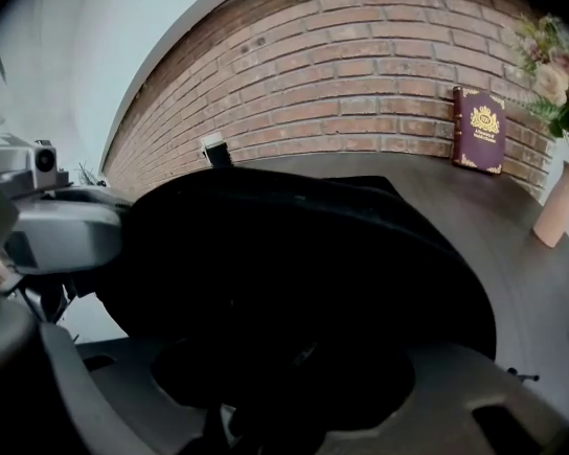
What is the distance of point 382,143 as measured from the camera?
1.422 feet

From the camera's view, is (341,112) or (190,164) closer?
(341,112)

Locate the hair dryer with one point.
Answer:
(257, 386)

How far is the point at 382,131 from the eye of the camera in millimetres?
411

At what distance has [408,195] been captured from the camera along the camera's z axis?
0.739 feet

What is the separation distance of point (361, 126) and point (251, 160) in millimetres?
466

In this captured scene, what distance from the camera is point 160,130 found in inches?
31.50

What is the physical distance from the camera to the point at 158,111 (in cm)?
70.9

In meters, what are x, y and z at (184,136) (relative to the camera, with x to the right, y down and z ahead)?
(-0.575, -0.539, 0.758)

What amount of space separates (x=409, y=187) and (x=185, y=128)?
103.5cm

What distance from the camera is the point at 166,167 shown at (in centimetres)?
101.4

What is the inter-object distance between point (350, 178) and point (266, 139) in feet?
1.484

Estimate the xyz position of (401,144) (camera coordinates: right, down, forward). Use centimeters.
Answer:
(36.6, -26.3, 40.5)

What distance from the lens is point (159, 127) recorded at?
78.7 centimetres

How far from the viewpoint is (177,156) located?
0.884 metres

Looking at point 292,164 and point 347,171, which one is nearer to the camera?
point 347,171

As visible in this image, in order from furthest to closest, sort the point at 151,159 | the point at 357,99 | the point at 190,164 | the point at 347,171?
1. the point at 151,159
2. the point at 190,164
3. the point at 357,99
4. the point at 347,171

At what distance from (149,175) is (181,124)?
0.910m
